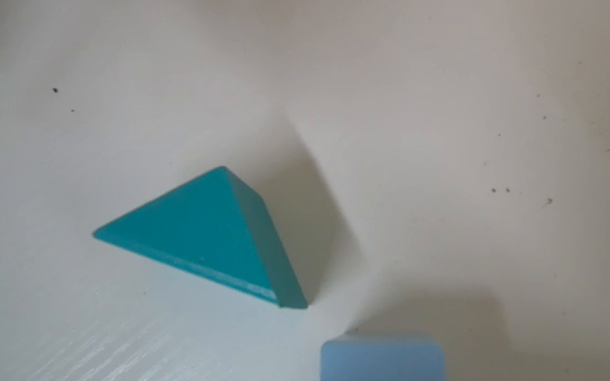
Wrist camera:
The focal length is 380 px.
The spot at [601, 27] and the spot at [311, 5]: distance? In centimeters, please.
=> Somewhere around 11.3 centimeters.
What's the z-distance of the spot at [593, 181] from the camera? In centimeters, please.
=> Close to 11.4 centimeters.
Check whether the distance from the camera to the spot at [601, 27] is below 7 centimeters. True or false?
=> false
